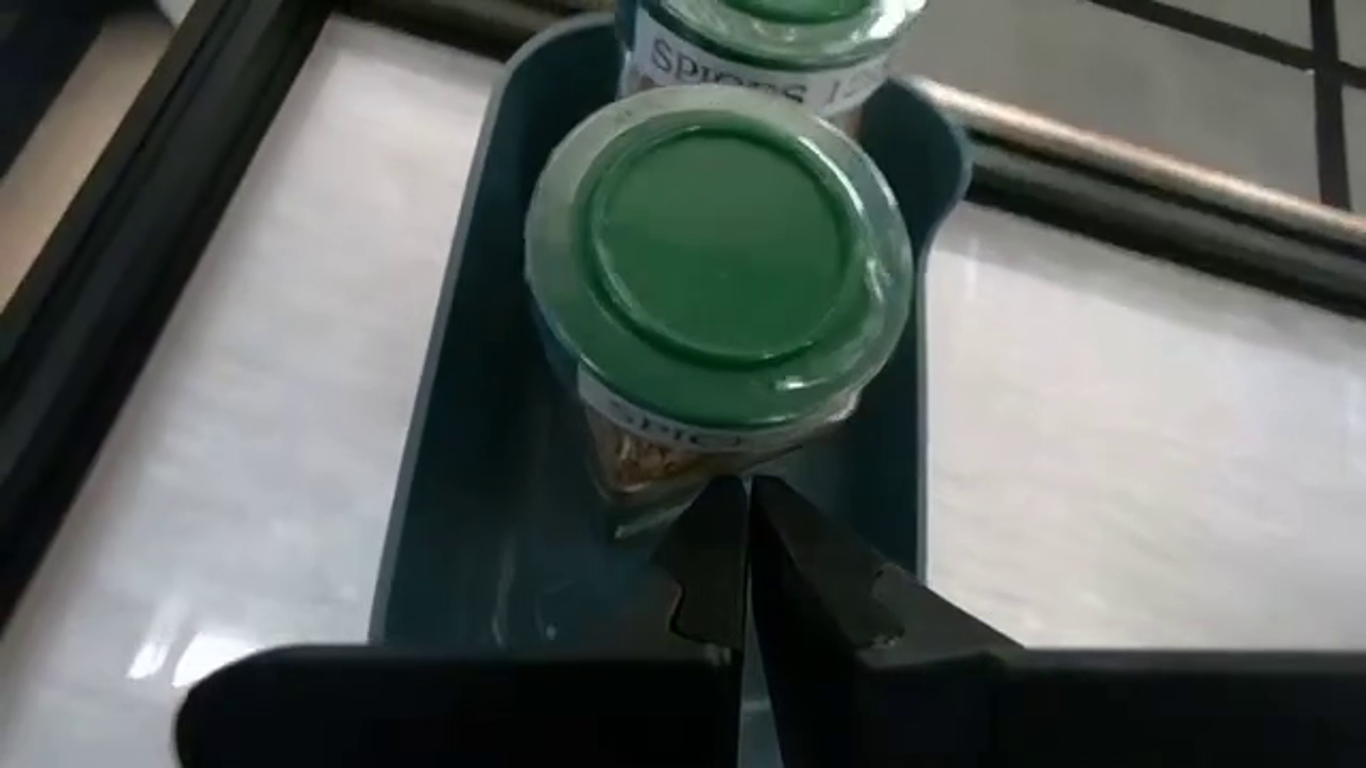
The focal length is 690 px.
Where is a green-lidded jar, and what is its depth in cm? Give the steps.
Pixel: (718, 244)
Edges: (545, 341), (892, 199)
Span in pixels = √((892 − 545)² + (341 − 199)²) = 375 px
True span ≈ 4.5 cm
Depth = focal length × true span / span in pixels = 690 × 4.5 / 375 = 8.3 cm
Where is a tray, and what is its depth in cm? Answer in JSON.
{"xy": [504, 568], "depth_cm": 16.7}
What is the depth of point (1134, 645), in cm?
18.8
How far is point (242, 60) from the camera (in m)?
0.183
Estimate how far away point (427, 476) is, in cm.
12.6
